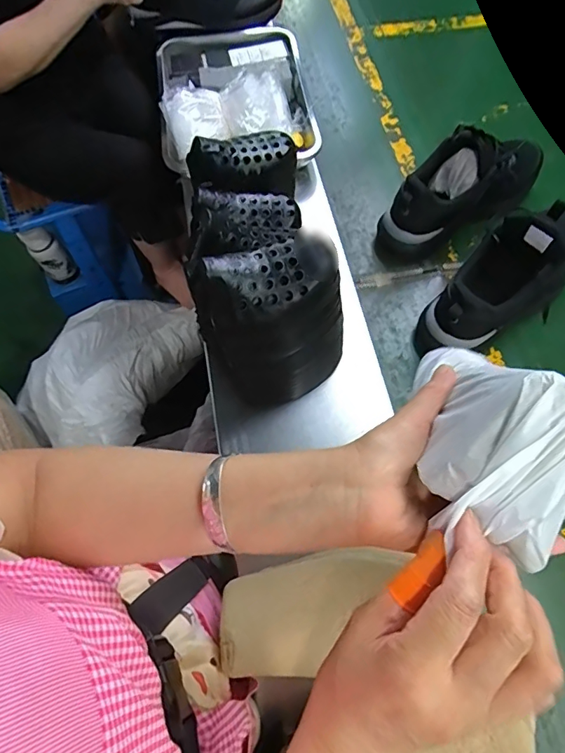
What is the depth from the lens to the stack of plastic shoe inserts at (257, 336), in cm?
54.1
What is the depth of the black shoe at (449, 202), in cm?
71.4
